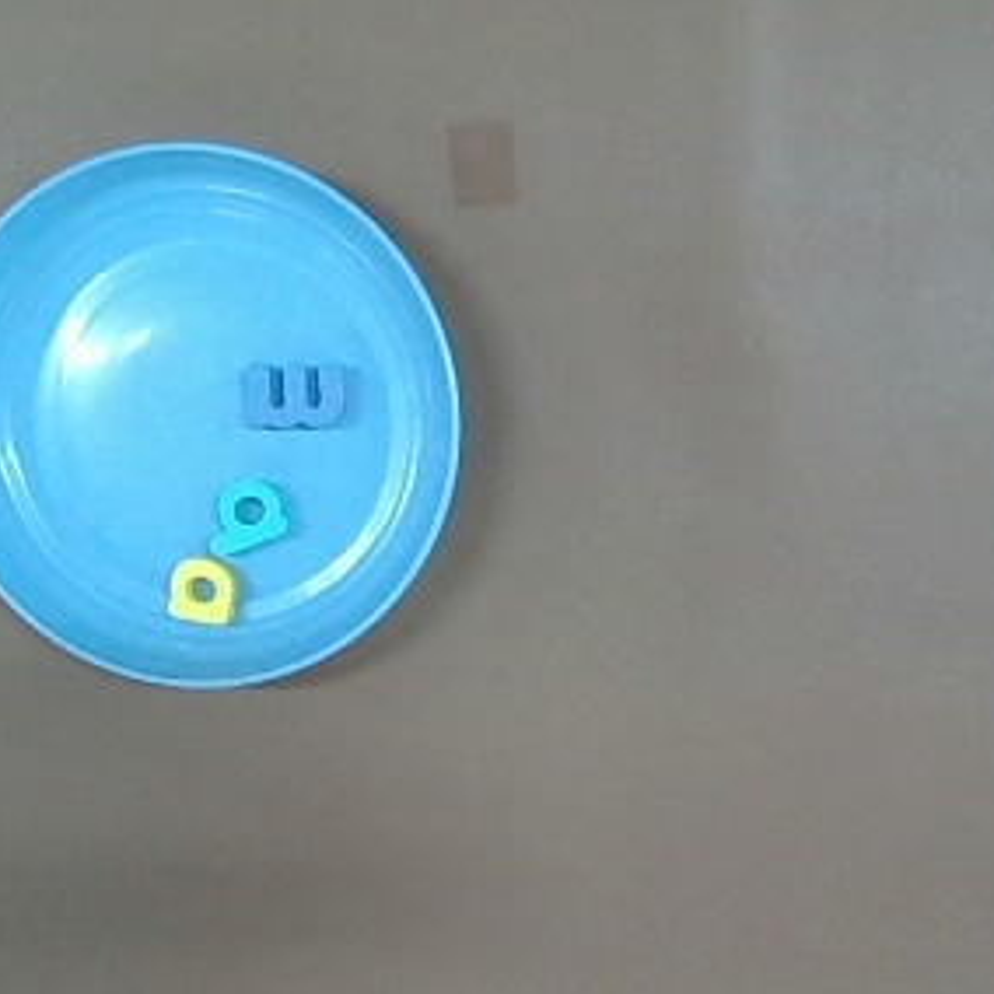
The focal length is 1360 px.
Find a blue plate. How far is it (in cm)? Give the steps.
Position in the image: (187, 365)
Opposite edges: (194, 145), (194, 687)
Size in pixels = 687 − 145 = 542 px
True size ≈ 19.8 cm
Depth = focal length × true size ÷ size in pixels = 1360 × 19.8 ÷ 542 = 49.7 cm
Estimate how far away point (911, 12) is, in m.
0.490
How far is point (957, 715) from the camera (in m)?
0.535
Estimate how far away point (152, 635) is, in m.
0.526
